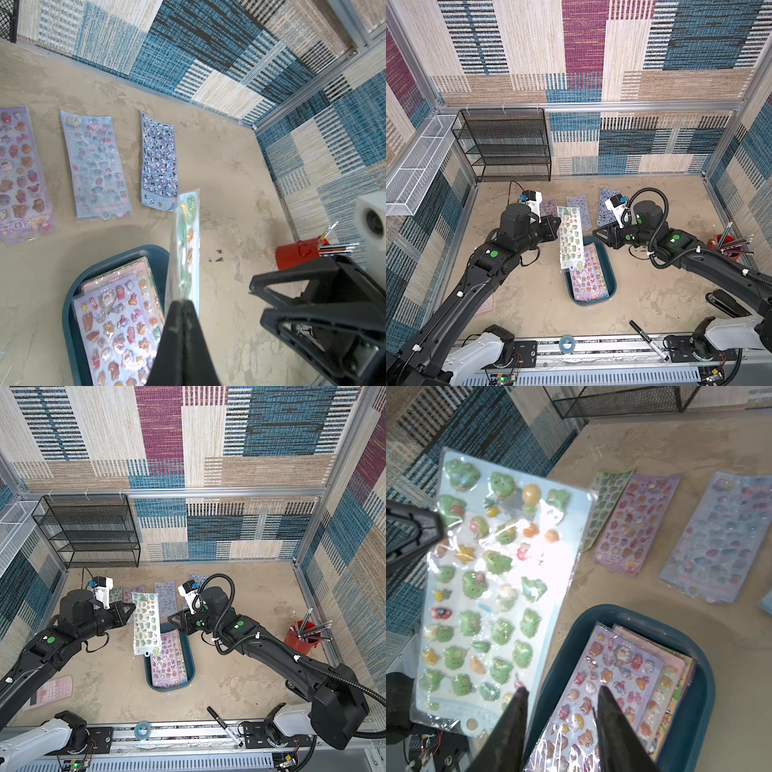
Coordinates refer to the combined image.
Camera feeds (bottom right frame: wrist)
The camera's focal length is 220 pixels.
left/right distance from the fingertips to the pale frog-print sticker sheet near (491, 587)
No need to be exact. Left by 5 cm
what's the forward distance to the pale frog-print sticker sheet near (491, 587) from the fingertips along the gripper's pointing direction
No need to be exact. 7 cm
